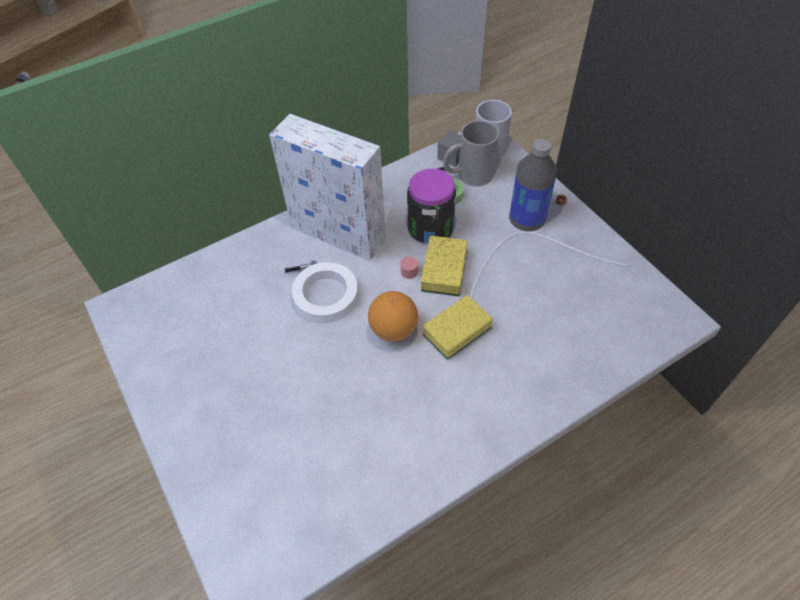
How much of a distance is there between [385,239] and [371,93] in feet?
1.940

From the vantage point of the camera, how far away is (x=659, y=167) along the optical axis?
1362mm

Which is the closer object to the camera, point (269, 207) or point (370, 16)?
point (370, 16)

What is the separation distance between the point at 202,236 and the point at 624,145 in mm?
1034

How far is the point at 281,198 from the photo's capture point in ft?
5.552

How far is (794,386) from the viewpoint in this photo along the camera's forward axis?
166.4 cm

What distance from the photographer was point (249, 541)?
2.881 feet

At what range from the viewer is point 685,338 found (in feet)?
3.433

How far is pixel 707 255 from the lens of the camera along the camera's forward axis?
135.8cm

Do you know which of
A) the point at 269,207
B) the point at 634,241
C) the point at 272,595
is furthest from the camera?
the point at 269,207

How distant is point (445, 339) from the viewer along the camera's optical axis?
1022 millimetres

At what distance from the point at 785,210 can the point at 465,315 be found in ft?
2.021

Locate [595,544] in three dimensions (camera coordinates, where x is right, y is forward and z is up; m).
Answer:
(0.440, 1.450, -0.550)

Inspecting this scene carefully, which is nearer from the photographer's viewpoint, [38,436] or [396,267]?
[396,267]

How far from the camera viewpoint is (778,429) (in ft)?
5.239

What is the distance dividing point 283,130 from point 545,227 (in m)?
0.502

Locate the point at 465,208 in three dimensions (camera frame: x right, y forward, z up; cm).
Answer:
(12.4, 122.4, 17.4)
